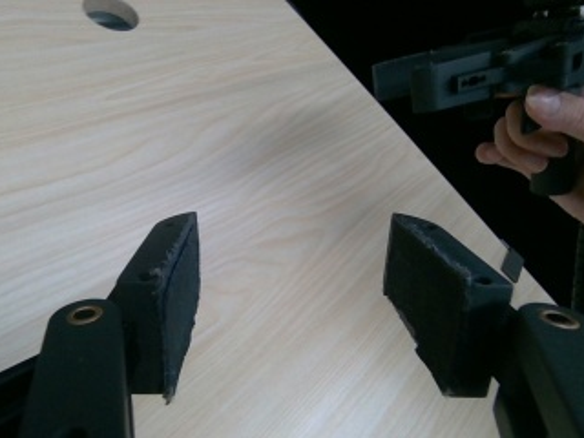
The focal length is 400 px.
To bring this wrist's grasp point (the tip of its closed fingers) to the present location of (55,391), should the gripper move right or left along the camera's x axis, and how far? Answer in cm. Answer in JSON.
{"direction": "left", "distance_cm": 3.0}

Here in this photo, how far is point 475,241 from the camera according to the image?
0.447 metres

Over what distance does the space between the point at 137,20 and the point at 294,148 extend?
0.195m

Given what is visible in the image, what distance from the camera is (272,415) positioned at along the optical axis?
24.7 cm

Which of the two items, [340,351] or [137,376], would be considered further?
[340,351]

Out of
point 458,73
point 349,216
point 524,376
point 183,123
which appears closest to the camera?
point 524,376

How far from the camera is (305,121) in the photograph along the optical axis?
412 millimetres

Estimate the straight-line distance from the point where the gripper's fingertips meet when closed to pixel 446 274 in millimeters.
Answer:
46

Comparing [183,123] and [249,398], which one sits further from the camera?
[183,123]

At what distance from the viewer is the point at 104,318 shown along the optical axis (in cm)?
6.2

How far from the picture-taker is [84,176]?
0.264 m

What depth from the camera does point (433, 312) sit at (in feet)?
0.268

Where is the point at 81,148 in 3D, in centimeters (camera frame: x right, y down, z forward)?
(-15.2, -5.1, 27.3)

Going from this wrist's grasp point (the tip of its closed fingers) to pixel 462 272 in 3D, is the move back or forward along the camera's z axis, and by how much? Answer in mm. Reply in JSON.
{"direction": "back", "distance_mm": 40}

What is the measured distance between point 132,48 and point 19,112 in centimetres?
12.4

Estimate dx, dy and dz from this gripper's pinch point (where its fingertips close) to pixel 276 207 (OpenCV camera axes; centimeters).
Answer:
(-1.4, -1.8, 22.0)

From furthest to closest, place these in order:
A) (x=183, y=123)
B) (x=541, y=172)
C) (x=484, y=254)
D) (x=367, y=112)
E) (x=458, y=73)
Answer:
(x=367, y=112)
(x=484, y=254)
(x=183, y=123)
(x=541, y=172)
(x=458, y=73)

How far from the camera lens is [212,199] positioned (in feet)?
1.006

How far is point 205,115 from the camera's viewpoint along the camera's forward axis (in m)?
0.348

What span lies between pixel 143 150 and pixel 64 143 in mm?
55

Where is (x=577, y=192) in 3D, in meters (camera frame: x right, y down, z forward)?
(0.196, -0.018, 0.288)

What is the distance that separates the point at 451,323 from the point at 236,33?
431 mm

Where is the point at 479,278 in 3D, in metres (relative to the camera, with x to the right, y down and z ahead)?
(0.033, 0.011, 0.073)

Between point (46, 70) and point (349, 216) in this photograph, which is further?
point (349, 216)

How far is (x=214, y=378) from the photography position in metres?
0.240

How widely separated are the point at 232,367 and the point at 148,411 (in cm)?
5.6

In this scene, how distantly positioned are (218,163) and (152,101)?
0.254ft
